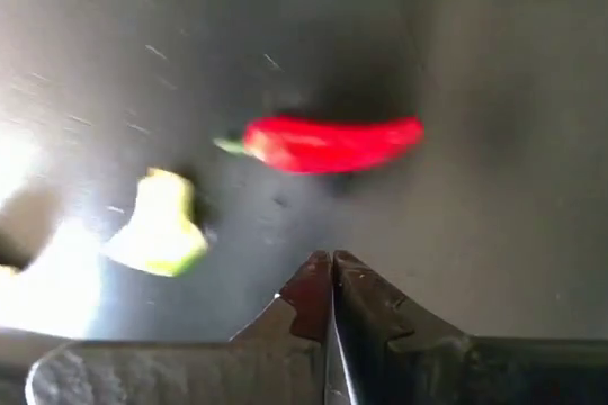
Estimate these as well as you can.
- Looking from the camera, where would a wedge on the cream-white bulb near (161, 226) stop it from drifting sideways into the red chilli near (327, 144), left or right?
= right
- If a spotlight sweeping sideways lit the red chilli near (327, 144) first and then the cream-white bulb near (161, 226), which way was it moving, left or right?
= left
